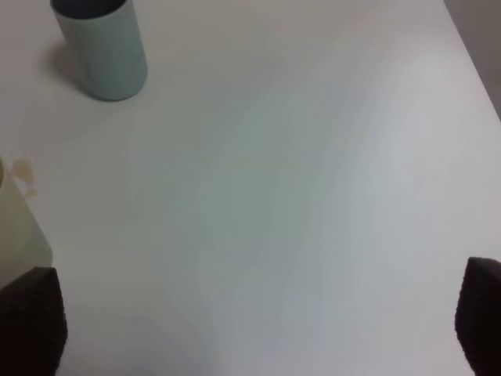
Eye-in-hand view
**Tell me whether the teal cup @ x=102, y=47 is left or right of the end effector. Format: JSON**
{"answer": "left"}

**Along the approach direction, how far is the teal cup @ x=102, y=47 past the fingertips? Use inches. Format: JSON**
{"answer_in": 12.7}

